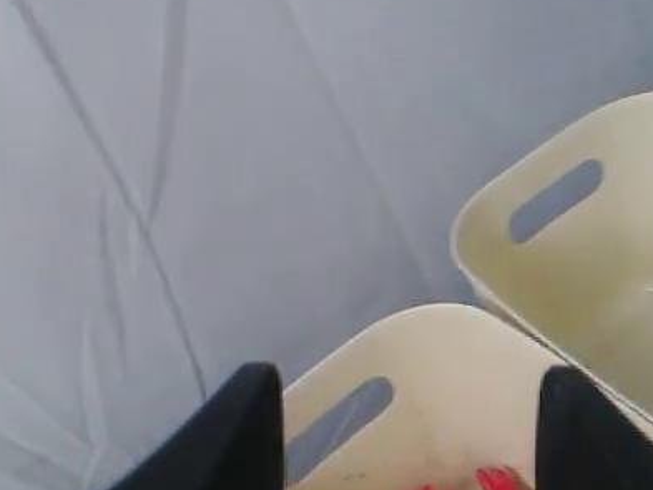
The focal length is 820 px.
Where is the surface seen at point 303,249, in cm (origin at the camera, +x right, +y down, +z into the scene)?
(-1.6, 0.3, 57.0)

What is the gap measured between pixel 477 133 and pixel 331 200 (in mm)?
125

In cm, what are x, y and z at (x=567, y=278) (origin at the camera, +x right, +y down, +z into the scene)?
(15.8, 2.2, 52.7)

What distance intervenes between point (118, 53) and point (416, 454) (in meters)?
0.28

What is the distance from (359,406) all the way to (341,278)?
0.14 meters

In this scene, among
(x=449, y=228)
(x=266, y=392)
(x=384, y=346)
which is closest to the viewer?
(x=266, y=392)

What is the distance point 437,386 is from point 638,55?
355 millimetres

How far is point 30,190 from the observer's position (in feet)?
1.53

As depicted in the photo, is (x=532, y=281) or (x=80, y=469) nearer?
(x=532, y=281)

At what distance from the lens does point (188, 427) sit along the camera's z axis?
98mm

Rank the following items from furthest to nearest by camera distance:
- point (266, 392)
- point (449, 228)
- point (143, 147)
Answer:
point (449, 228), point (143, 147), point (266, 392)

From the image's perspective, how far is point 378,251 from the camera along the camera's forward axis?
60.2 cm

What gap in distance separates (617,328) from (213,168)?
28.5 centimetres

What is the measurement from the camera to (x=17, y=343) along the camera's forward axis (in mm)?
510

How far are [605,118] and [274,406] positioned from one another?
0.43m

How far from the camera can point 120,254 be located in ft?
1.67

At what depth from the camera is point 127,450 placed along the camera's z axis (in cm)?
58.4

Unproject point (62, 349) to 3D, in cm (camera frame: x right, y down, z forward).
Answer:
(-16.0, 6.3, 52.4)

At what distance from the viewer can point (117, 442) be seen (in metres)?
0.58

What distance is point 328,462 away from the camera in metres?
0.44

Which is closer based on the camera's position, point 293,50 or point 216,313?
point 293,50

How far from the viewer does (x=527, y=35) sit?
1.892 ft

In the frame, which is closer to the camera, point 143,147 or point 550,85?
point 143,147
